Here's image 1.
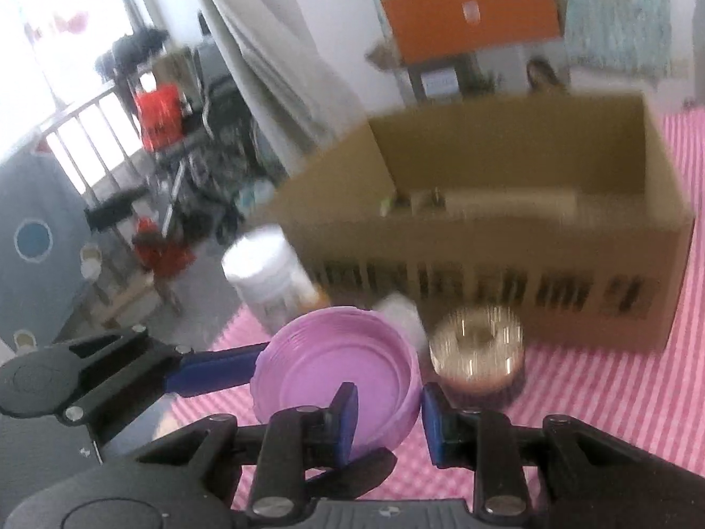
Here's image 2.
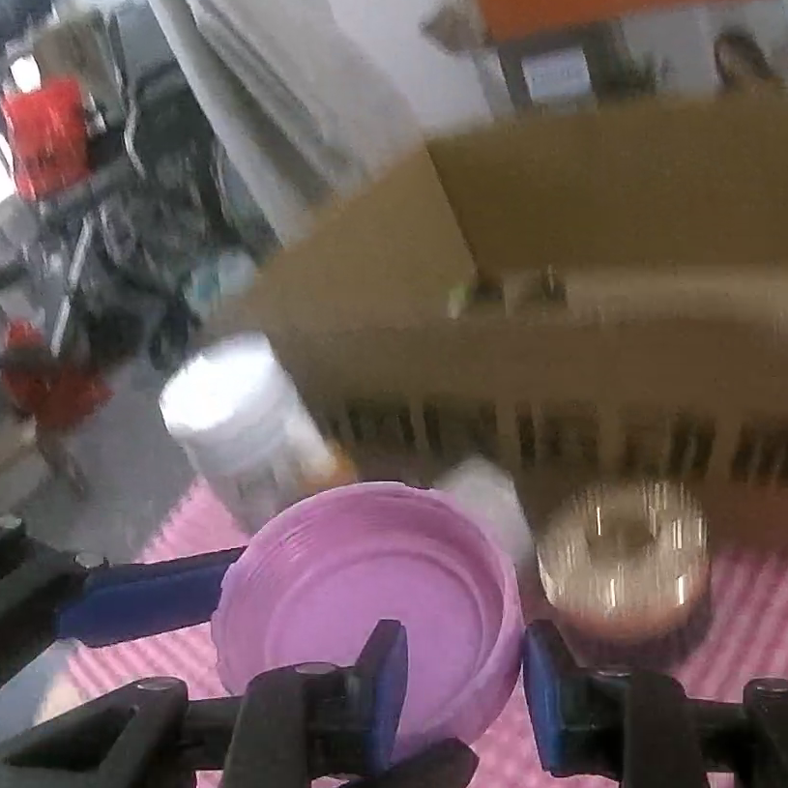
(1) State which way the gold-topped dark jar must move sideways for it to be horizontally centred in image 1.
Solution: left
